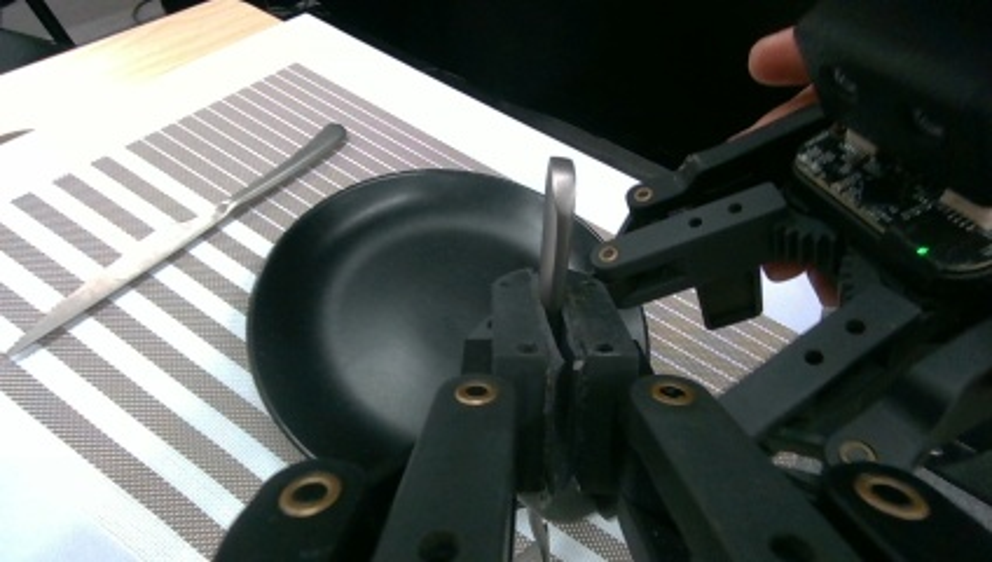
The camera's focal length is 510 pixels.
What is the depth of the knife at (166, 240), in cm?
29.5
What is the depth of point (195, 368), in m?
0.251
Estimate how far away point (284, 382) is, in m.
0.234
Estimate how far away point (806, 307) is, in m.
0.357
